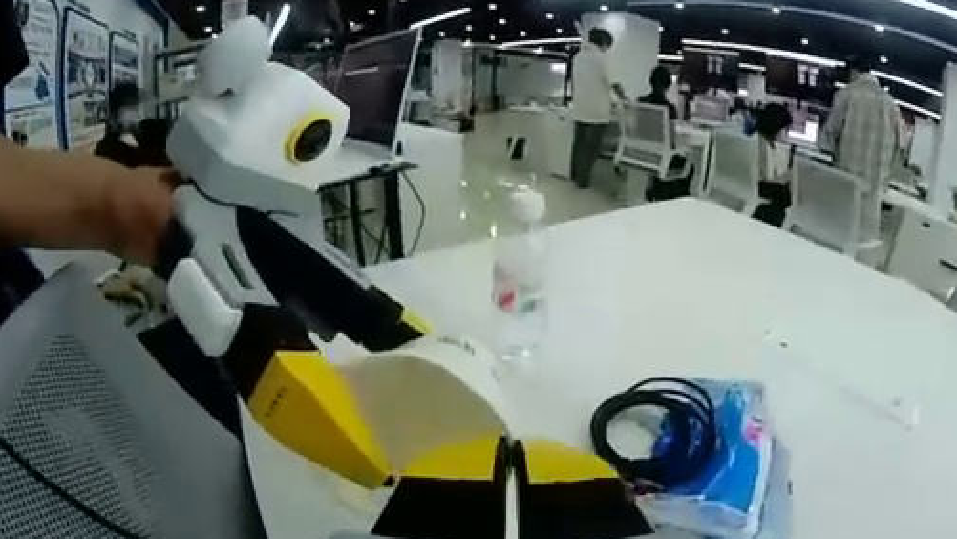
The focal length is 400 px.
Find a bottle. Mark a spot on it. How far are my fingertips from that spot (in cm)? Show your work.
Where the fingertips would meet: pixel (543, 428), depth ≈ 12.8 cm
Bottle: pixel (522, 314), depth ≈ 39.4 cm
Forward = object depth - fingertip depth = 39.4 - 12.8 = 26.6 cm
Right of the fingertips ≈ 0.1 cm
Down from the fingertips ≈ -0.6 cm
Distance = √(forward² + right² + down²) = √(26.6² + 0.1² + (-0.6)²) = 26.6 cm
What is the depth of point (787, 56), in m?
2.295
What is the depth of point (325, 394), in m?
0.102
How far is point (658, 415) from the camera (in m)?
0.350
